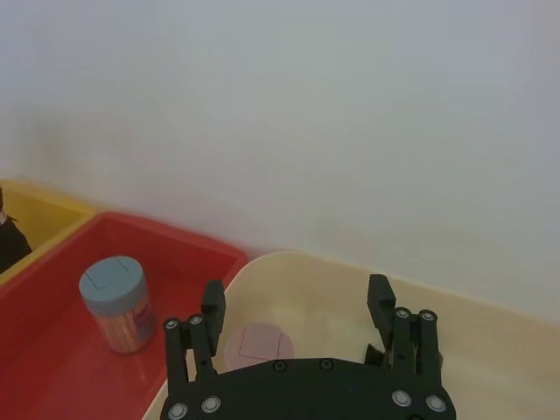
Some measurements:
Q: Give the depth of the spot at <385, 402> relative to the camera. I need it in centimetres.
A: 9.8 cm, roughly.
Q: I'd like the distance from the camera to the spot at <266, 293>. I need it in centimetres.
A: 35.4 cm.
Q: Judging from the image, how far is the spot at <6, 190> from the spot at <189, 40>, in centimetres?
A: Estimated: 30.4 cm.
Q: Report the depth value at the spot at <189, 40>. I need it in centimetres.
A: Around 26.8 cm.
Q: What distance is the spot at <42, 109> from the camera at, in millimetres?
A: It's 357 mm away.
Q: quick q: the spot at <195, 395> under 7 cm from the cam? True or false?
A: False.
